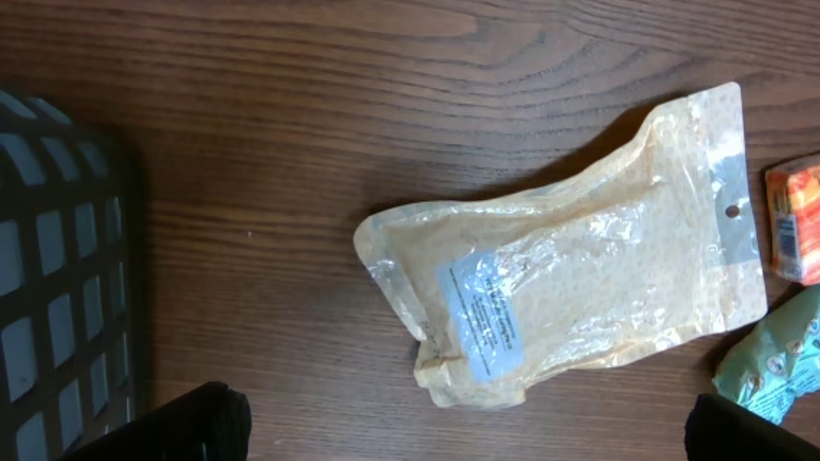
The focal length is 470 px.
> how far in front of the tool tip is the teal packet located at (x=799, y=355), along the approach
Approx. 16.0 centimetres.
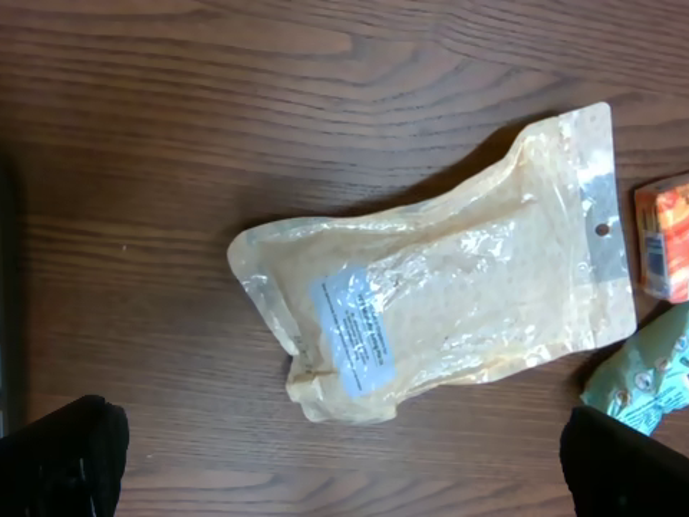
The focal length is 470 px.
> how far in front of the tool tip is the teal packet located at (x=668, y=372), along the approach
Approx. 16.6 centimetres.
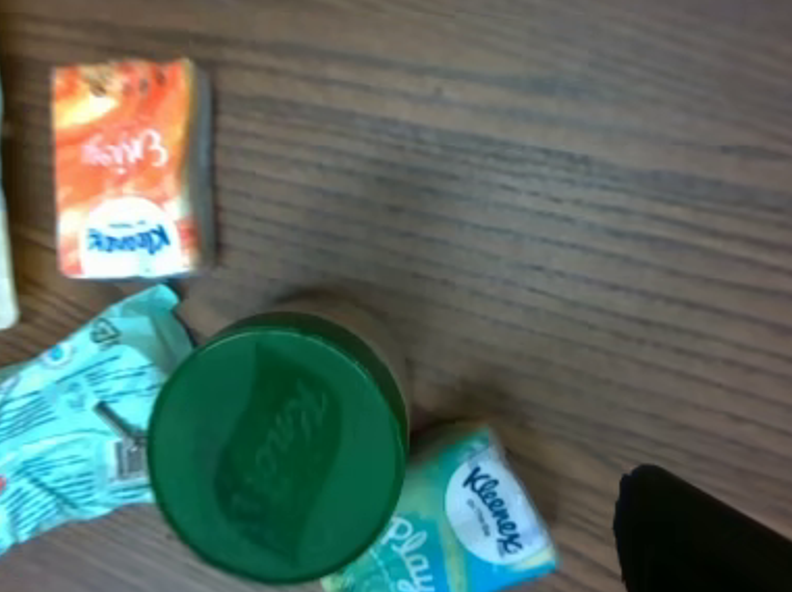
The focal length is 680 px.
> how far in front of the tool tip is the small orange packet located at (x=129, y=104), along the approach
Approx. 15.8 centimetres.
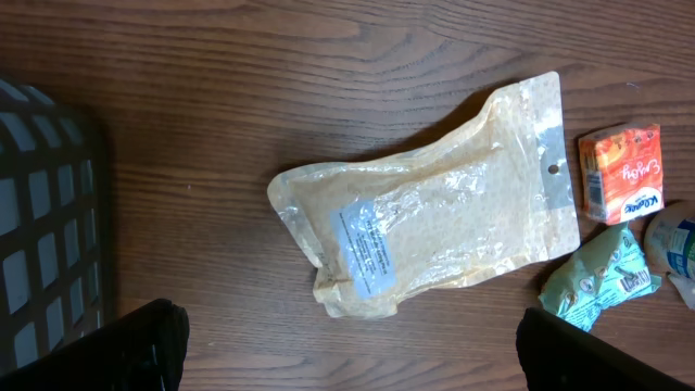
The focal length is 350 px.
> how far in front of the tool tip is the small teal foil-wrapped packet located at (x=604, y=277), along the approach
Approx. 16.2 centimetres.
